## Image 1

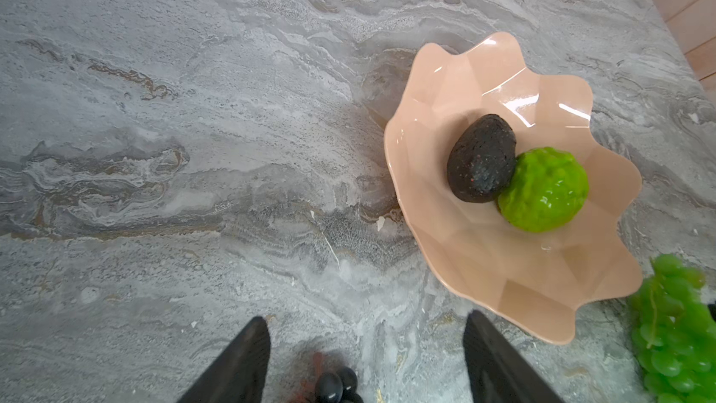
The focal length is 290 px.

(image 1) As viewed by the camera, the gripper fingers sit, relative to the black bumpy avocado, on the left.
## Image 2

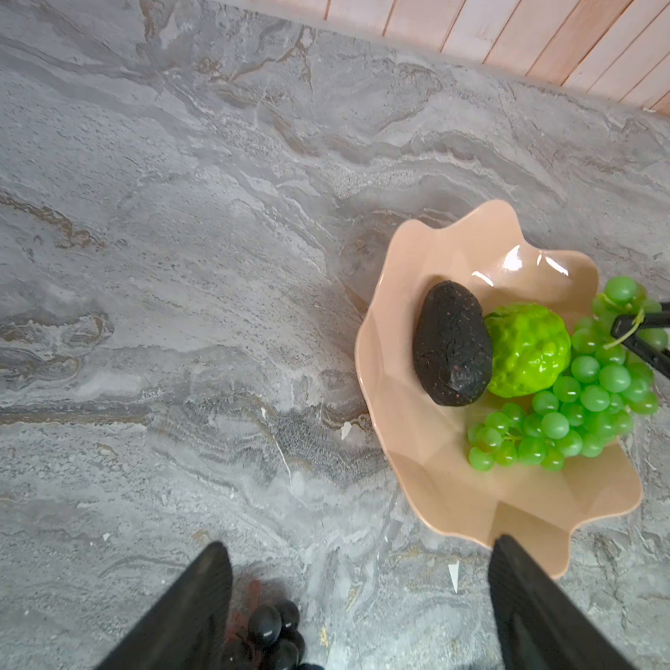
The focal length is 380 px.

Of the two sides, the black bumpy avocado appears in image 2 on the right.
